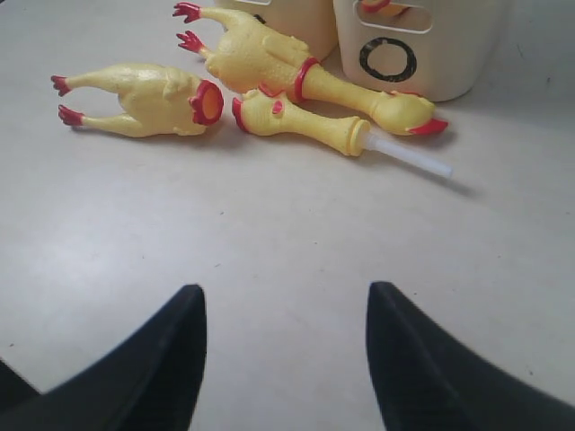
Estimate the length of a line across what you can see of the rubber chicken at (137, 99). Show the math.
True span ~ 8.5 cm
Edge pixels: (137, 64), (137, 136)
Span in pixels = 136 - 64 = 72 px
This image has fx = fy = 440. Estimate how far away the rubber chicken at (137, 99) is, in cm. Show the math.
Depth = focal length * true span / span in pixels = 440 * 8.5 / 72 = 51.9 cm
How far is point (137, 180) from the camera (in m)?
0.505
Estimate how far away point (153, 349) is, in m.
0.083
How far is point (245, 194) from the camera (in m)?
0.465
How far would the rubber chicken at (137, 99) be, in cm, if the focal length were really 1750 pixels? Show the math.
Depth = focal length * true span / span in pixels = 1750 * 8.5 / 72 = 206.6 cm
